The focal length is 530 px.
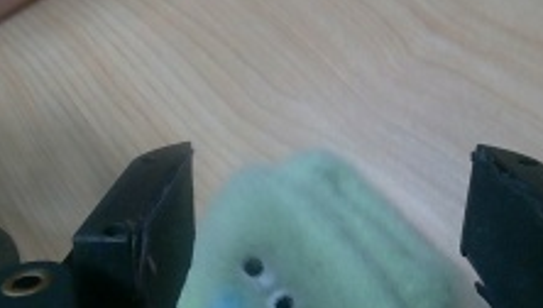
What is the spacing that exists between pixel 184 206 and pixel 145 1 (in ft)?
0.663

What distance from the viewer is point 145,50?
25.0 cm

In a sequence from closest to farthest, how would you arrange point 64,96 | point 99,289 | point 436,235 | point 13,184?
point 99,289, point 436,235, point 13,184, point 64,96

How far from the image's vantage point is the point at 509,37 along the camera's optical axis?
0.683 feet

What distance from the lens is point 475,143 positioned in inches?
7.24

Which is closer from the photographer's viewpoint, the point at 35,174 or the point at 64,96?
the point at 35,174

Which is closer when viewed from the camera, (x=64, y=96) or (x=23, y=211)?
(x=23, y=211)

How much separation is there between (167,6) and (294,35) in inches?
2.88

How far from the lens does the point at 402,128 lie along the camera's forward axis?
19.4 centimetres

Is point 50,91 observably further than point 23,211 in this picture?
Yes

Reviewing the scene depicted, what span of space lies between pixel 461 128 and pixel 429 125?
11mm

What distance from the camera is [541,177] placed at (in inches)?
3.38

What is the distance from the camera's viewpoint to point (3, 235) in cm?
13.5

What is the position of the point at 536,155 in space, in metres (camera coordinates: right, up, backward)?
(0.089, 0.000, -0.177)

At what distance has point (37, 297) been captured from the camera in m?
0.066

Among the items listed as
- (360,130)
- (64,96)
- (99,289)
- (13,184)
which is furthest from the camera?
(64,96)

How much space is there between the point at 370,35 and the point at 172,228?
0.161m

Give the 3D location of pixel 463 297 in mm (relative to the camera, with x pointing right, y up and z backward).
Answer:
(57, -42, -155)

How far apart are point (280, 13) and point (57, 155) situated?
0.116m

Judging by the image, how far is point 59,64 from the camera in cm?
25.7

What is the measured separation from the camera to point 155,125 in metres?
0.220

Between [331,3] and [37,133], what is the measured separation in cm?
14.2

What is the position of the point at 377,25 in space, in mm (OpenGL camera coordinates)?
(45, 55, -227)
